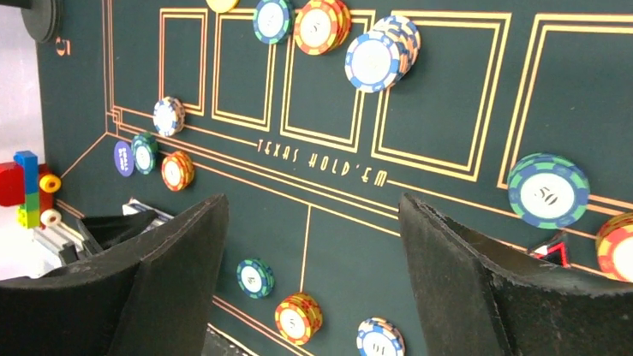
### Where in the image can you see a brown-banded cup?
This photo doesn't show any brown-banded cup.

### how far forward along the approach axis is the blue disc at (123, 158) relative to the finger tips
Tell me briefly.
252 mm along the approach axis.

